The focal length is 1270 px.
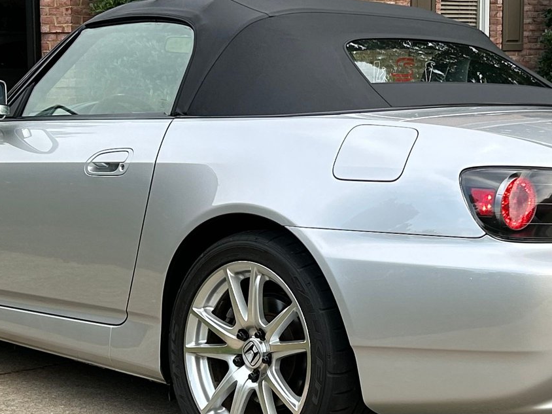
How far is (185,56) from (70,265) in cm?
82

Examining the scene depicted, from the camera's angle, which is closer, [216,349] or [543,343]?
[543,343]

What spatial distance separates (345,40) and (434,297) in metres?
1.31

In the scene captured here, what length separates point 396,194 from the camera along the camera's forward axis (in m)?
3.51

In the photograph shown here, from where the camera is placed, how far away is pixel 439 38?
4.81 metres

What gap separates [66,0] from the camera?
11517 mm

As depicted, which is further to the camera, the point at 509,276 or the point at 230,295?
the point at 230,295

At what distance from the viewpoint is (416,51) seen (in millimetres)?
4599

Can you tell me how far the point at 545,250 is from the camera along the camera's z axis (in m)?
3.31

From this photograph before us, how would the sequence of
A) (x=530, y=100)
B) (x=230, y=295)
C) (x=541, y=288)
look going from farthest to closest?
(x=530, y=100), (x=230, y=295), (x=541, y=288)

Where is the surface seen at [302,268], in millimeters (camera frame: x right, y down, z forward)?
(77, 177, 3659)

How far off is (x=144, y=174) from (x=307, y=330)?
0.87 metres

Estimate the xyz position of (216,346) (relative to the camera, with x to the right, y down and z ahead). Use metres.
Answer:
(-0.18, 0.43, 3.95)

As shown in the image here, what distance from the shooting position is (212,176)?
12.9 ft

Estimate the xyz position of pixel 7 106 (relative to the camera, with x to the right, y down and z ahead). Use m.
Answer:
(-1.02, -0.38, 4.91)

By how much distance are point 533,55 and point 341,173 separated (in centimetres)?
1294

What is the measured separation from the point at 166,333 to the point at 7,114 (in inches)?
48.9

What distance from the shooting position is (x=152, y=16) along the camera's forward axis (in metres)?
4.59

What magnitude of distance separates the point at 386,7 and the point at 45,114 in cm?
134

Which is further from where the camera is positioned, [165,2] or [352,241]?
[165,2]

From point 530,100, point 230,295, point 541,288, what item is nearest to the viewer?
point 541,288

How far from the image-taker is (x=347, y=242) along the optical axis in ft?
11.6

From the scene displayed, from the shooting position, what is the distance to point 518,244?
131 inches
